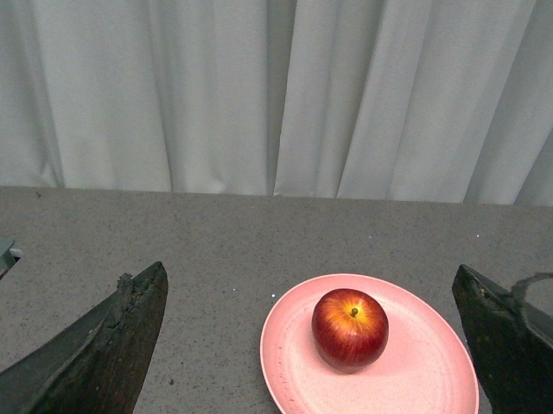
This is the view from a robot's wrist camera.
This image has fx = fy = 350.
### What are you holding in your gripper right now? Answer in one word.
Nothing

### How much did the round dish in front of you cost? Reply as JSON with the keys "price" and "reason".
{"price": null, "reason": "I can't tell what the dish cost from what I see."}

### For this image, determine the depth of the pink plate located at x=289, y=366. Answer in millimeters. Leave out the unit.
369

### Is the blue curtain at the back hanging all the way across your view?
The curtain does hang all the way across, but it's pale grey or white, not blue.

